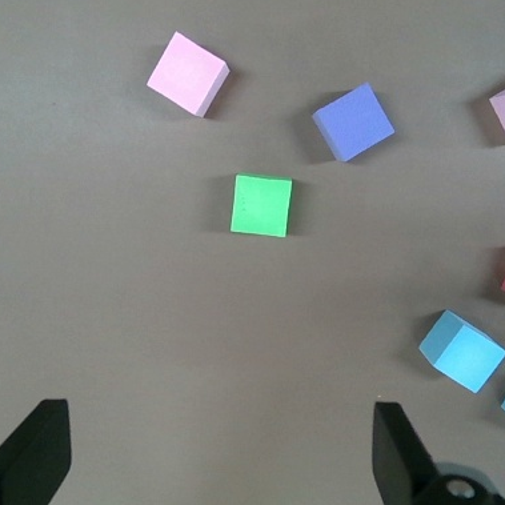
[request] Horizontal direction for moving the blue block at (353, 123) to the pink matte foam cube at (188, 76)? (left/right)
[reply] left
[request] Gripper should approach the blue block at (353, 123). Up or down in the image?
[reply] up
